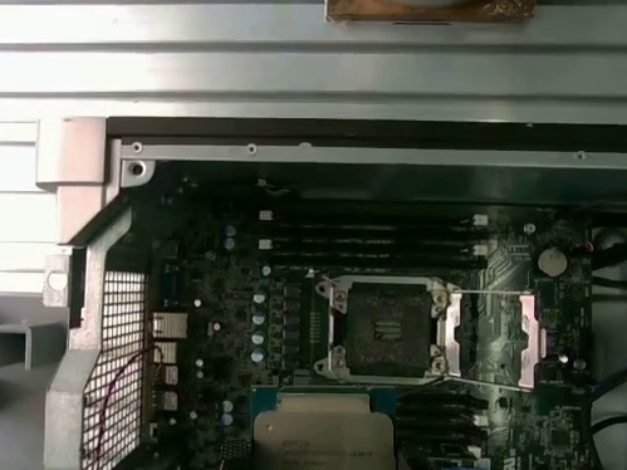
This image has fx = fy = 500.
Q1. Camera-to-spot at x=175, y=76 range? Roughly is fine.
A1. ~16 inches

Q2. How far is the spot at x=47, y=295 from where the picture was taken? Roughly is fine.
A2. ~9 inches

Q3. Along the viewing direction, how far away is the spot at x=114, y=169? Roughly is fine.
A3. ~8 inches

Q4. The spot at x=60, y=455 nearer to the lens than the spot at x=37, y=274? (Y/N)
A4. Y

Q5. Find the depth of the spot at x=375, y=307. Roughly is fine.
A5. ~14 inches

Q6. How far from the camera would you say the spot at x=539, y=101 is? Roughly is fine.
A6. ~15 inches

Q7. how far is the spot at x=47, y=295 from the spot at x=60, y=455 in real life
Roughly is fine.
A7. ~3 inches

